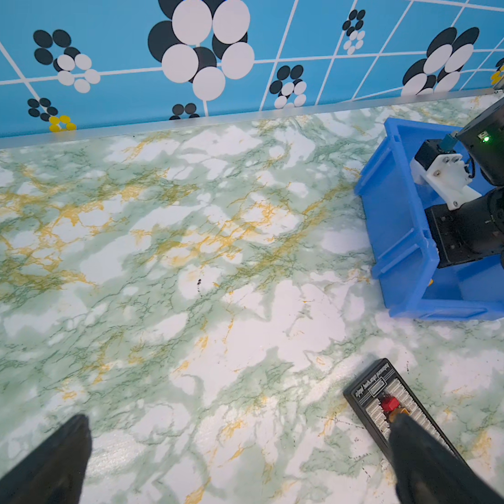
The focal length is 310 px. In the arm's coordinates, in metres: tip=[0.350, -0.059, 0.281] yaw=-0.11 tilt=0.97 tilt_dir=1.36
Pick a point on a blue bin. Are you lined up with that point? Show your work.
Blue bin: pixel (403, 270)
Where the gripper would land if lowered straight down: (196, 432)
Error right in the image: about 0.247 m
Error up in the image: about 0.165 m
Image right, in the arm's axes = (cos(yaw), sin(yaw)) = (cos(-0.11), sin(-0.11)) = (0.994, -0.110)
Image up, in the arm's axes = (-sin(yaw), cos(yaw)) = (0.110, 0.994)
Move = error right * image right + error up * image up = 0.247 * (0.994, -0.110) + 0.165 * (0.110, 0.994) = (0.264, 0.137) m
Target = tip + move = (0.350, -0.059) + (0.264, 0.137) = (0.614, 0.078) m
Distance to move = sqrt(0.264^2 + 0.137^2) = 0.297 m
Lined up (within 0.02 m)? 0.297 >= 0.02, so no
